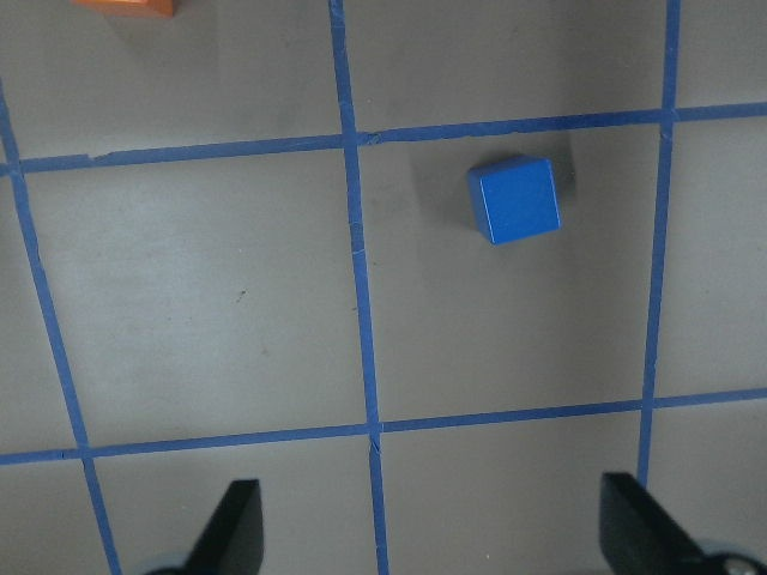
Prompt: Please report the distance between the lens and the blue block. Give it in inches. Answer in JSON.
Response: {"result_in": 14.8}

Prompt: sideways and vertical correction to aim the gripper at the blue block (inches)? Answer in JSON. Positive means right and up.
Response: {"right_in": 2.9, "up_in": 3.9}

